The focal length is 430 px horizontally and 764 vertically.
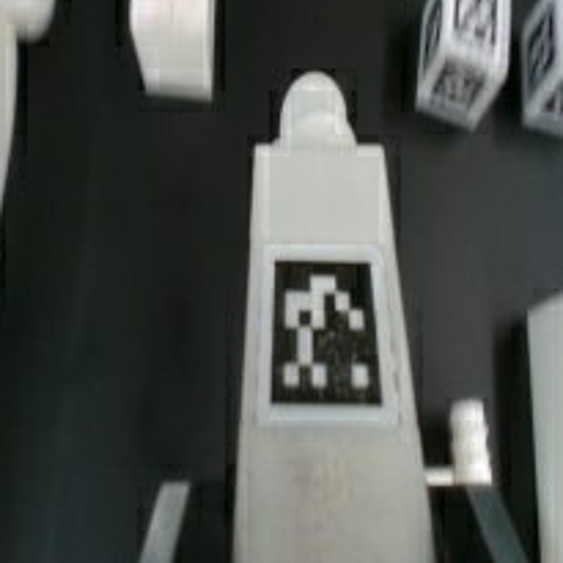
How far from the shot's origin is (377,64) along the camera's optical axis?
0.235 m

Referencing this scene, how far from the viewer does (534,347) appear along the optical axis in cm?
20.6

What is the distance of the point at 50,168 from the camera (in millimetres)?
206

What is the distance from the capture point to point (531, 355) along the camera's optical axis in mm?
208

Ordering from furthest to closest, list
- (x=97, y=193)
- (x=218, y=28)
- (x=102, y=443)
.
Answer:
(x=218, y=28) → (x=97, y=193) → (x=102, y=443)

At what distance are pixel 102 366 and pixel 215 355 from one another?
48 mm

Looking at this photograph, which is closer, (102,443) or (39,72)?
(102,443)

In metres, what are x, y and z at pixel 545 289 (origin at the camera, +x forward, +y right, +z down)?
(0.218, 0.134, 0.002)

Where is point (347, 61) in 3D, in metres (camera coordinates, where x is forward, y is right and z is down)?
(0.234, 0.036, -0.067)

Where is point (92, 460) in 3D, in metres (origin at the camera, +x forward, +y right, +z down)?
(0.183, -0.078, 0.042)

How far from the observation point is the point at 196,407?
0.191 metres

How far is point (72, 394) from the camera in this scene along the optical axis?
0.187 metres

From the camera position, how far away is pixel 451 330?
209 millimetres

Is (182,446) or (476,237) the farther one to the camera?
(476,237)

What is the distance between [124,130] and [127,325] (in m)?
0.056

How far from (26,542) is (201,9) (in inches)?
5.65

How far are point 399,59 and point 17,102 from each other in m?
0.193

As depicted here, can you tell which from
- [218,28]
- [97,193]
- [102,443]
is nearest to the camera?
[102,443]

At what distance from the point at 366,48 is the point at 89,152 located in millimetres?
145

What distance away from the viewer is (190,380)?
193 mm

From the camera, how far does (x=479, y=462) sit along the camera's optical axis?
187 millimetres

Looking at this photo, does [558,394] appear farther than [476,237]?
No

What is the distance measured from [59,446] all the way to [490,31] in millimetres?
218
